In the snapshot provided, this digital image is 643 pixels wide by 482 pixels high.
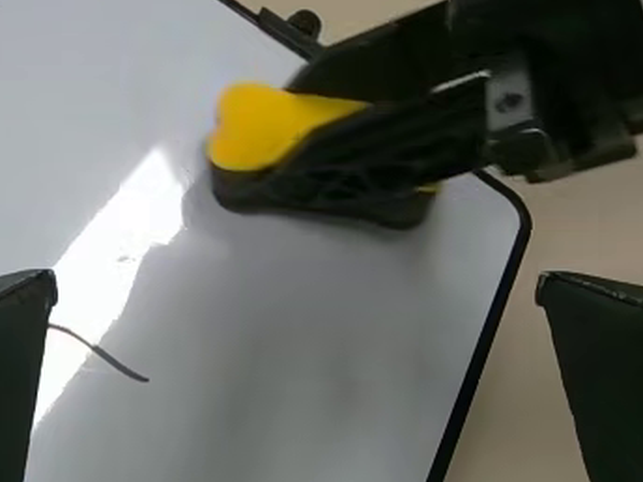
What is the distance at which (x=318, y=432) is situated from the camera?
0.711ft

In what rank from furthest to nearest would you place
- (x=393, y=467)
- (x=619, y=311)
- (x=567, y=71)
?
(x=393, y=467), (x=567, y=71), (x=619, y=311)

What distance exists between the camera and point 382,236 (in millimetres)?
255

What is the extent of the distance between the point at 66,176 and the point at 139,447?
84 mm

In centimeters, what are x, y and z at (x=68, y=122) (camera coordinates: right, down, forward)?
(-8.0, -3.8, 22.7)

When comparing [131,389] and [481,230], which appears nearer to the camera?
[131,389]

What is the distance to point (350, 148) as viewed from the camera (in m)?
0.186

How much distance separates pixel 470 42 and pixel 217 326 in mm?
108

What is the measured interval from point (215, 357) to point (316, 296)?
40mm

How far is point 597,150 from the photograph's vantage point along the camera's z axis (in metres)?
0.174

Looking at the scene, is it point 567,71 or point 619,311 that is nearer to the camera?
point 619,311

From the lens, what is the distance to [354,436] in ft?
0.724

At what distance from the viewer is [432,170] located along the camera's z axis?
0.183 m

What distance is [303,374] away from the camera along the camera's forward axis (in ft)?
0.732

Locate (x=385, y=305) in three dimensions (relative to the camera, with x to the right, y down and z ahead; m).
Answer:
(0.020, 0.021, 0.244)

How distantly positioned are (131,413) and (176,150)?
0.087m

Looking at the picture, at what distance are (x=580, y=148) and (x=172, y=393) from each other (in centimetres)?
12.2

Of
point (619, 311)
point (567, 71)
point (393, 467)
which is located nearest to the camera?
point (619, 311)

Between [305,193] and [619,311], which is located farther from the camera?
[305,193]

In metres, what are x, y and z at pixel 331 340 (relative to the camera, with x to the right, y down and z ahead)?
(0.003, 0.031, 0.231)

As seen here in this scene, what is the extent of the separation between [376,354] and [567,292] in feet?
0.442

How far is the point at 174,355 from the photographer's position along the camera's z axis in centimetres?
20.9

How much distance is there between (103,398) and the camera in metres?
0.195
